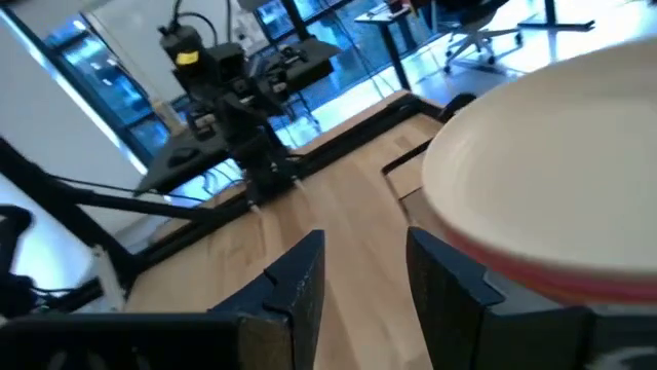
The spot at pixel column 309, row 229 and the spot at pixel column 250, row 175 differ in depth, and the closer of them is the spot at pixel column 309, row 229.
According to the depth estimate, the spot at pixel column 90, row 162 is 313 centimetres from the camera.
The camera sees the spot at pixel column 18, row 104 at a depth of 280 centimetres.
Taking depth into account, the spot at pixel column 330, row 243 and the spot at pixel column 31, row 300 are 72 centimetres apart.
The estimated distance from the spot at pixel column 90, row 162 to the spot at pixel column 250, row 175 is 323 centimetres.
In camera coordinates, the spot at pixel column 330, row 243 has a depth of 53 centimetres.
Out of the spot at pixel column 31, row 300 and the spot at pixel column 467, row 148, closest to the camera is the spot at pixel column 467, row 148.
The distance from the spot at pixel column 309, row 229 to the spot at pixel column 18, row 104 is 353 centimetres.
